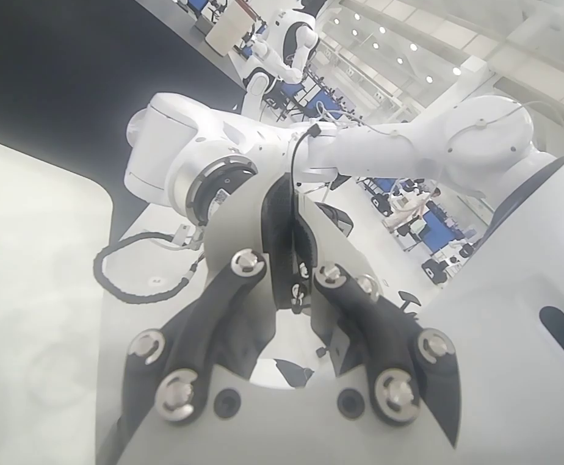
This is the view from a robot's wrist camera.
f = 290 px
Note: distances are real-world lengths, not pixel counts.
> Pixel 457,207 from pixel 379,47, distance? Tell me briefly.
Estimated: 440.9 cm.
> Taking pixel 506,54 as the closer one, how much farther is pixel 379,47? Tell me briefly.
That's about 185.2 cm.
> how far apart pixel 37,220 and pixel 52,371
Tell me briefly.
Just about 20.9 cm.
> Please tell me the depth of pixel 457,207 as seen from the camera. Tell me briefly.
564.7 cm.
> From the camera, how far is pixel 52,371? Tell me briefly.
About 32.6 cm.
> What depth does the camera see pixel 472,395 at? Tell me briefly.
30.2 cm.
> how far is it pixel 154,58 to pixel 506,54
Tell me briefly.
roughly 693.9 cm
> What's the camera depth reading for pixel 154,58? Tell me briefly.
Roughly 63.5 cm from the viewpoint.
